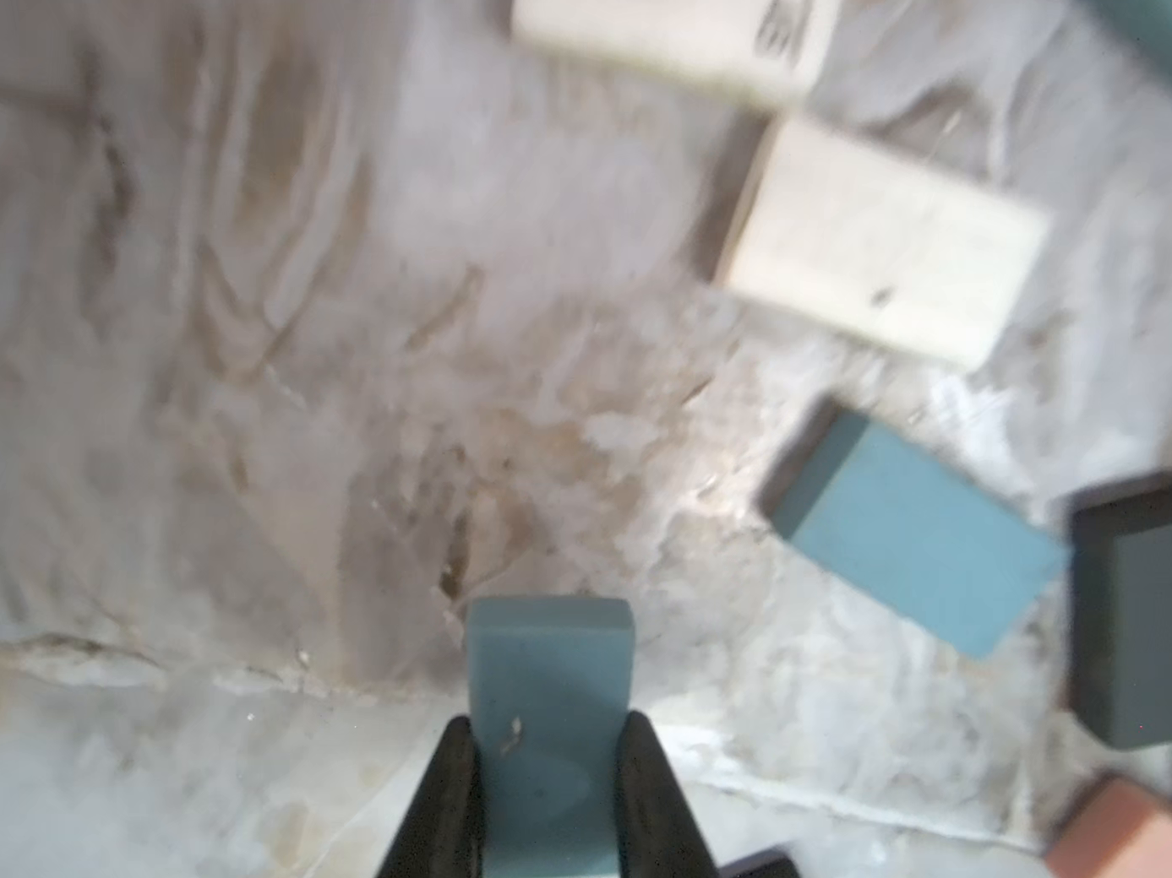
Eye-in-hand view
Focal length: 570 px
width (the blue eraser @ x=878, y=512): 2.3 centimetres
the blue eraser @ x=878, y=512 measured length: 4.5 centimetres
